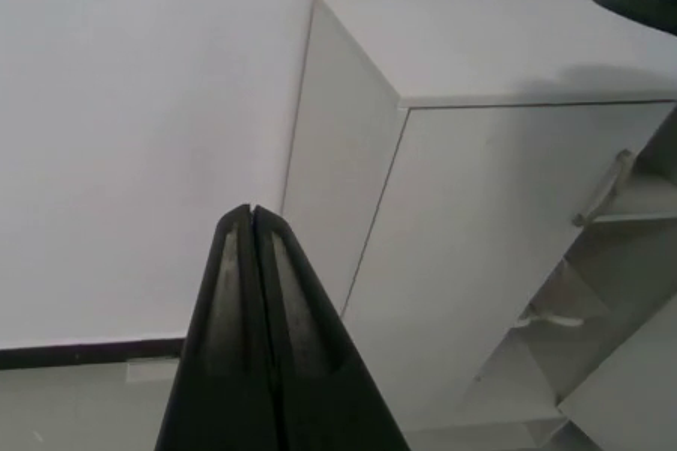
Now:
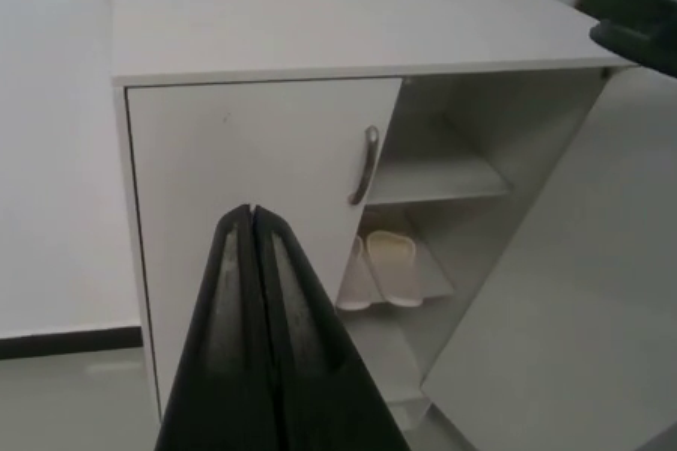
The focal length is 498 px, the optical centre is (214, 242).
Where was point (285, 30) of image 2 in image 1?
[538, 50]
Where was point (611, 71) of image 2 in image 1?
out of view
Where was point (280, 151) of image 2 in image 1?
[528, 172]
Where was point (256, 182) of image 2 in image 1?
[493, 203]
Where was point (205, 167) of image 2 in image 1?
[453, 188]
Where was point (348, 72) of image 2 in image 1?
[627, 96]
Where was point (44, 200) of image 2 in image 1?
[191, 208]
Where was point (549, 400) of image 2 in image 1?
out of view
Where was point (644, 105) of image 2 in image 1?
out of view
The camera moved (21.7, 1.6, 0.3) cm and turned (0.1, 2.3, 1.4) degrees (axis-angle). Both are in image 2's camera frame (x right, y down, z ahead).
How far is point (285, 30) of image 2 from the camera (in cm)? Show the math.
Match in image 1: (538, 50)
Lens distortion: small
Corrected for the turn = (538, 50) rotated by (-0.1, -2.3, -1.4) degrees = (505, 48)
Shift in x = 505 − 285 = 220 px
Pixels from centre = 505 − 214 = 291 px
Depth = (focal length × move right − pixels from centre × move ahead) / shift = (498 × 21.7 − 291 × 0.3) / 220 = (10806.6 − 87.3) / 220 = 10719.3 / 220 = 48.7 cm
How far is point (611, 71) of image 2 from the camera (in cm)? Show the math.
Match in image 1: out of view, so can't triangulate
Depth by eye ≈ 52.6 cm
